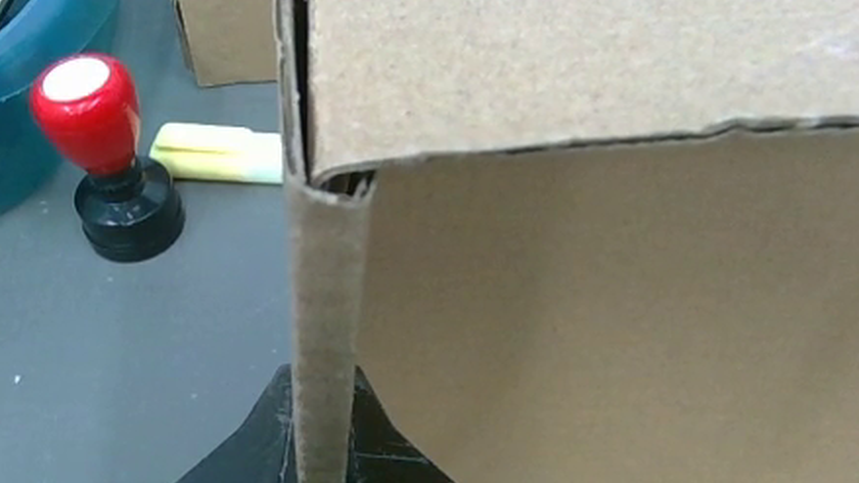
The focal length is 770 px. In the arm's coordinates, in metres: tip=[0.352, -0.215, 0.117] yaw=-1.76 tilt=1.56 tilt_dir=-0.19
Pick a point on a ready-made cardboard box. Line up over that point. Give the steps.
Ready-made cardboard box: pixel (609, 131)
Going straight down, the gripper lands at: (322, 383)
Offset right in the picture: about 0.029 m
Offset up in the picture: about -0.031 m, ignoring height (the point only appears above the landing spot because of the viewpoint)
Picture right, in the arm's axes = (cos(yaw), sin(yaw)) = (cos(-1.76), sin(-1.76)) = (-0.188, -0.982)
Picture up, in the arm's axes = (-sin(yaw), cos(yaw)) = (0.982, -0.188)
Move = offset right * picture right + offset up * picture up = 0.029 * (-0.188, -0.982) + (-0.031) * (0.982, -0.188) = (-0.036, -0.023) m
Goal = tip + move = (0.352, -0.215) + (-0.036, -0.023) = (0.316, -0.238) m
Distance to move = sqrt((-0.036)^2 + (-0.023)^2) = 0.043 m
Lined up before the move (within 0.02 m)? 0.043 >= 0.02, so no
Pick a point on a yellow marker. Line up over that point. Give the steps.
Yellow marker: pixel (196, 151)
Going straight down, the gripper lands at: (322, 383)
Offset right in the picture: about -0.058 m
Offset up in the picture: about 0.167 m
Picture right, in the arm's axes = (cos(yaw), sin(yaw)) = (cos(-1.76), sin(-1.76)) = (-0.188, -0.982)
Picture up, in the arm's axes = (-sin(yaw), cos(yaw)) = (0.982, -0.188)
Move = offset right * picture right + offset up * picture up = -0.058 * (-0.188, -0.982) + 0.167 * (0.982, -0.188) = (0.175, 0.026) m
Goal = tip + move = (0.352, -0.215) + (0.175, 0.026) = (0.527, -0.189) m
Distance to move = sqrt(0.175^2 + 0.026^2) = 0.177 m
Lined up before the move (within 0.02 m)? 0.177 >= 0.02, so no
